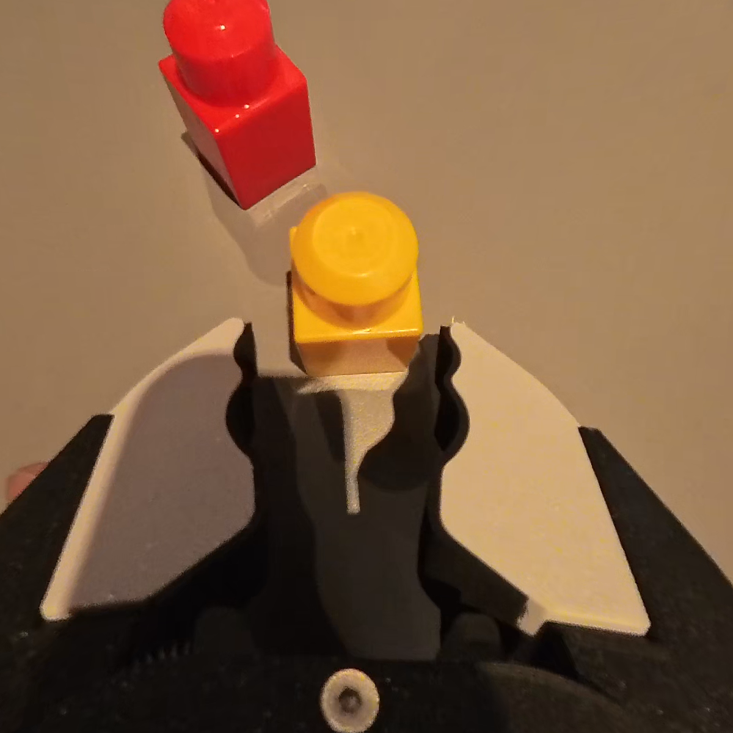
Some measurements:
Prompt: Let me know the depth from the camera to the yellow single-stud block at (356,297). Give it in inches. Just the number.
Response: 4.1

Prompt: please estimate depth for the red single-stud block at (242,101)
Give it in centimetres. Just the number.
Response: 13.1

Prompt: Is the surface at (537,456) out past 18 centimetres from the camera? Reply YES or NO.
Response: NO.

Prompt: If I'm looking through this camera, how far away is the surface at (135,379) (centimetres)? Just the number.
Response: 15.2

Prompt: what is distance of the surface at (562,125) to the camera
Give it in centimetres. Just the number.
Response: 18.0

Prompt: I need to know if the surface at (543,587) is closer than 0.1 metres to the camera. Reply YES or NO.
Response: YES.

